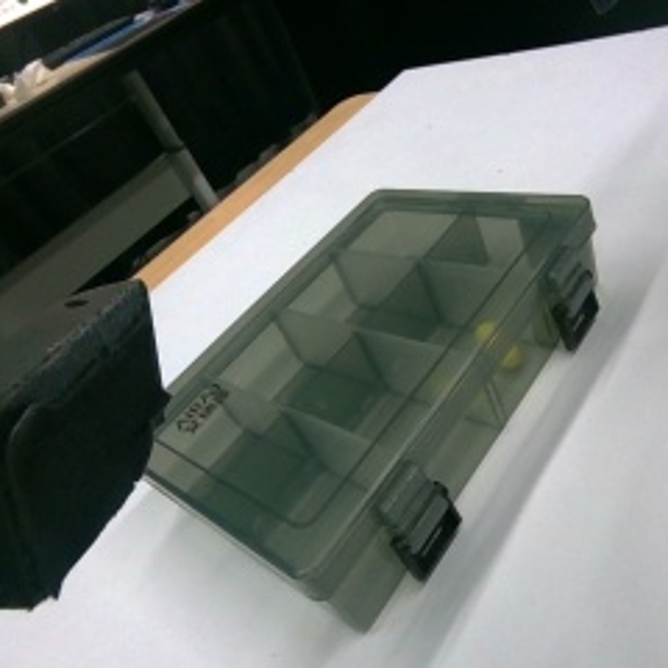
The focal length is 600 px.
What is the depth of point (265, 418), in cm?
24.2
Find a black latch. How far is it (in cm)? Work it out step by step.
Position in the image: (418, 510)
Endpoints: (395, 549), (440, 485)
Span in the image = √((440 - 395)² + (549 - 485)²) = 78 px
Actual span ≈ 2.5 cm
Depth = focal length · actual span / span in the image = 600 · 2.5 / 78 = 19.2 cm
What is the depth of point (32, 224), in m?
1.725
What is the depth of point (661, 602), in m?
0.179
